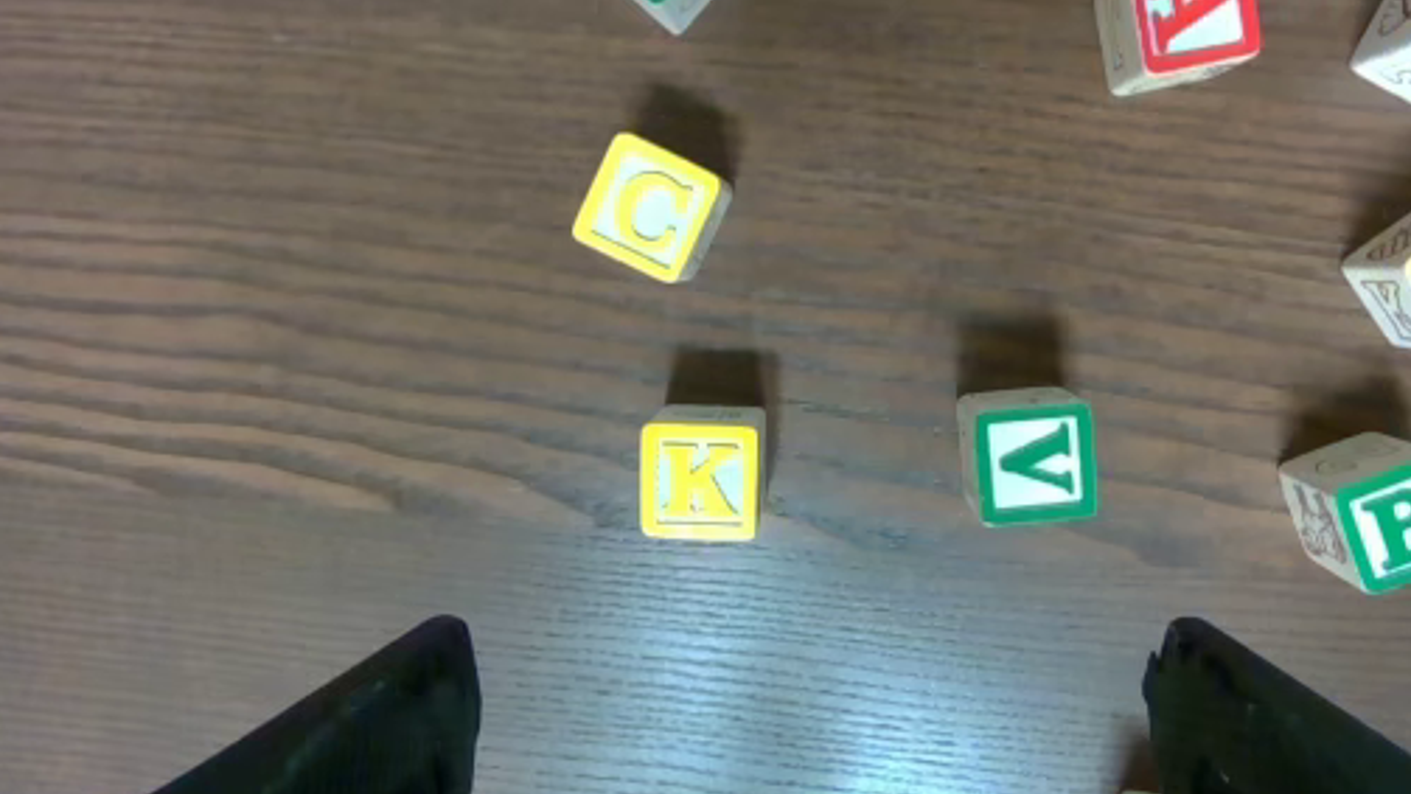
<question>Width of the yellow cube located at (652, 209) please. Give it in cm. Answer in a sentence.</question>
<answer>To grasp the yellow cube located at (652, 209), the gripper must open about 3.3 cm.</answer>
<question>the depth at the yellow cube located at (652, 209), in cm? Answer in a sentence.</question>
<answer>The distance from the camera to the yellow cube located at (652, 209) is 22.9 cm.</answer>
